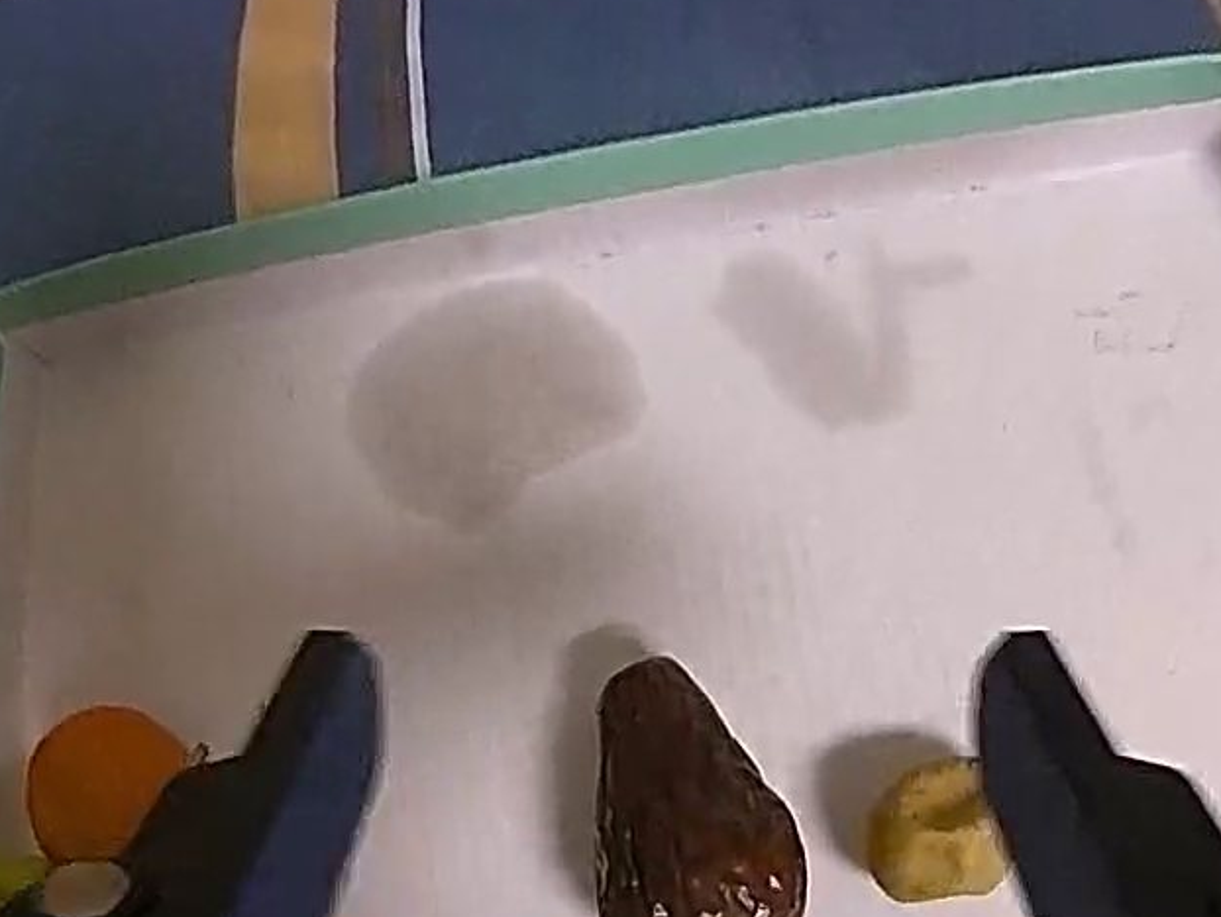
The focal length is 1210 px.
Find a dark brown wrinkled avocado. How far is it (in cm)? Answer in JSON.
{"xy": [699, 853], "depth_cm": 16.7}
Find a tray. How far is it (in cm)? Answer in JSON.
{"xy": [809, 401], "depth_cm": 22.6}
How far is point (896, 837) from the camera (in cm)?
17.3
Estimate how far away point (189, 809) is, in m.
0.08
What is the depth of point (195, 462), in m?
0.24
